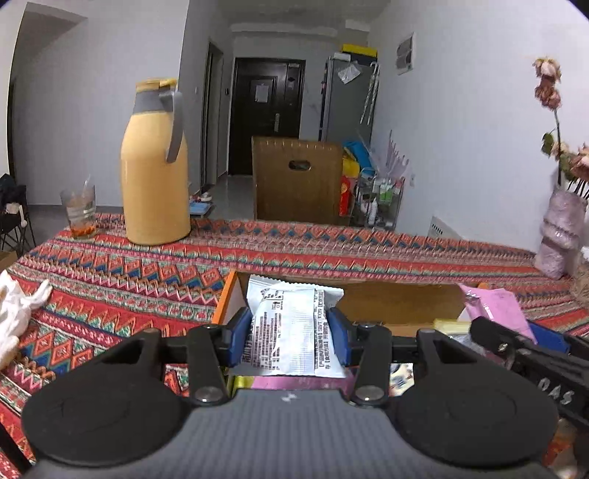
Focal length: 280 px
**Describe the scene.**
A dark gripper holds a shiny, pale packet above an open box on a table with a patterned cloth. Other items stand around the table, including a tall container and a vase of flowers. Behind it are pale walls, a chair and a dark door.

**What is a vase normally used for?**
Holding flowers

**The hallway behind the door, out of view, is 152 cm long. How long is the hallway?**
152 cm

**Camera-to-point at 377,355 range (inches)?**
3.2

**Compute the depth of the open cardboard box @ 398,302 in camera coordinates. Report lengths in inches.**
12.4

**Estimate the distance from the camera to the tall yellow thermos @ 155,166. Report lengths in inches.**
16.7

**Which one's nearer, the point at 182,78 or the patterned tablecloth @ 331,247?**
patterned tablecloth @ 331,247

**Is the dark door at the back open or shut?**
Shut

